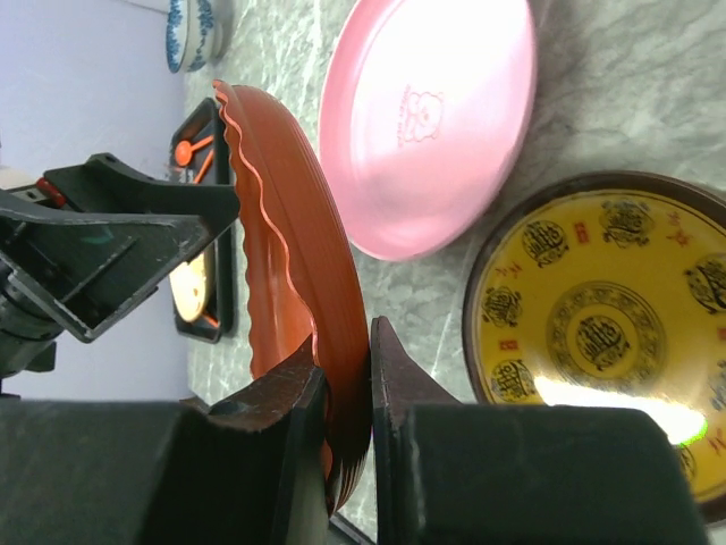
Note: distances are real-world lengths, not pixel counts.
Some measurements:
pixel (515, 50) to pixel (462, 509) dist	26 centimetres
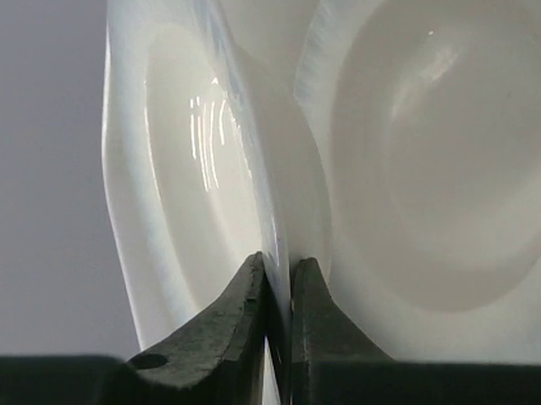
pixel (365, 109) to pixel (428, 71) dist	5 centimetres
